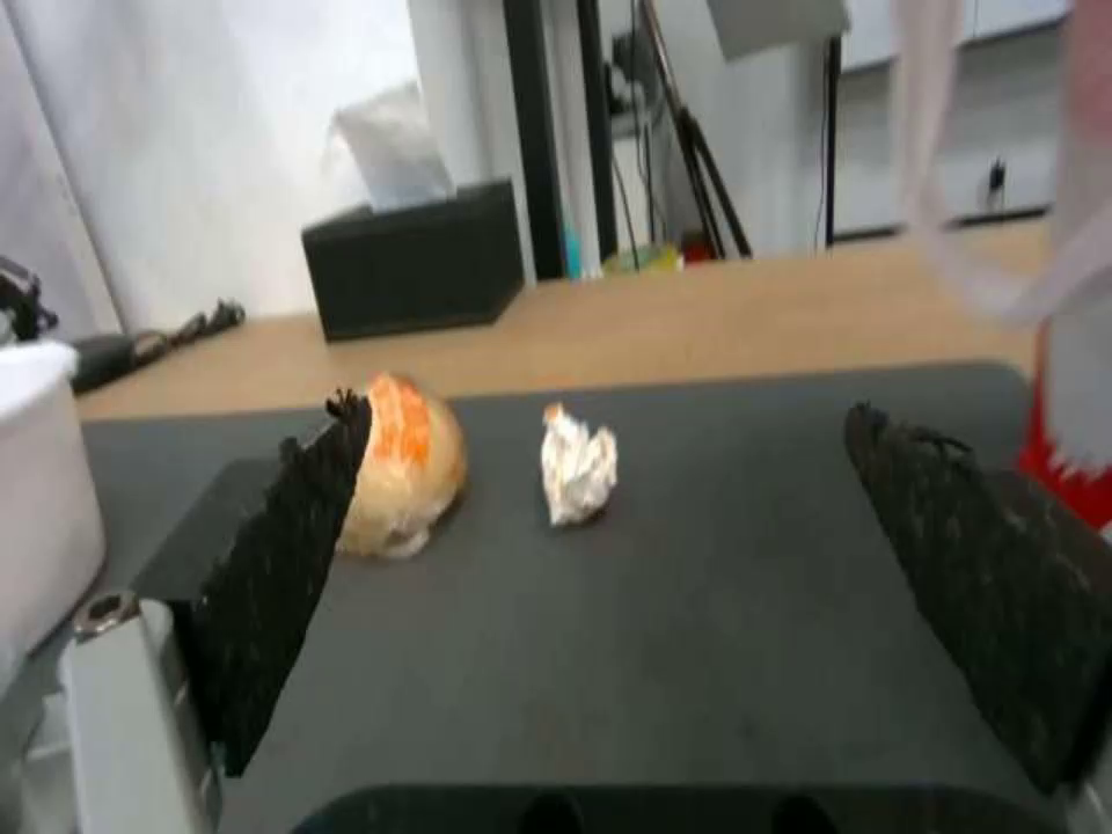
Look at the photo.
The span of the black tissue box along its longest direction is 22.3 centimeters.
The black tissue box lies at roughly 56.3 centimeters from the camera.
